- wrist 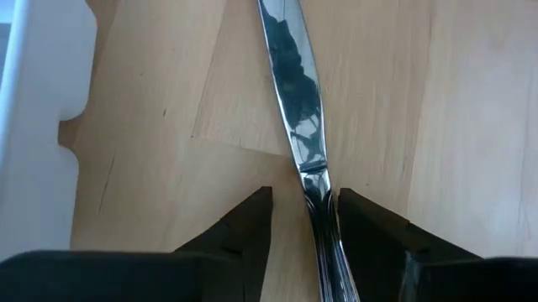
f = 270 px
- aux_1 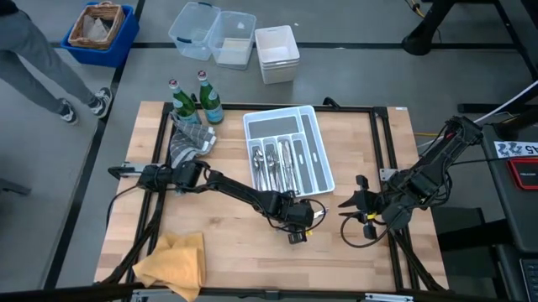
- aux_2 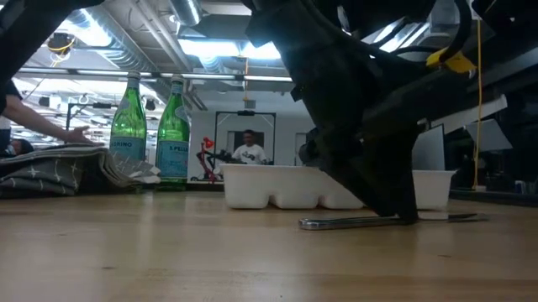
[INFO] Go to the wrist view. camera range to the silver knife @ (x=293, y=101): 109 mm
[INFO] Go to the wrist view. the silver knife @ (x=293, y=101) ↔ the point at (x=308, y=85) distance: 9 mm
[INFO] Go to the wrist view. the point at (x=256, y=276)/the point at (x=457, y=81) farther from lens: The point at (x=457, y=81)
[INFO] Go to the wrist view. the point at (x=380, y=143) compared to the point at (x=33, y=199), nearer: The point at (x=33, y=199)
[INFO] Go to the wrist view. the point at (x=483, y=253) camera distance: 109 mm
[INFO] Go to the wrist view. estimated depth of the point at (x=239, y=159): 110 mm
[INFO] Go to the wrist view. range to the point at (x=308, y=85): 110 mm
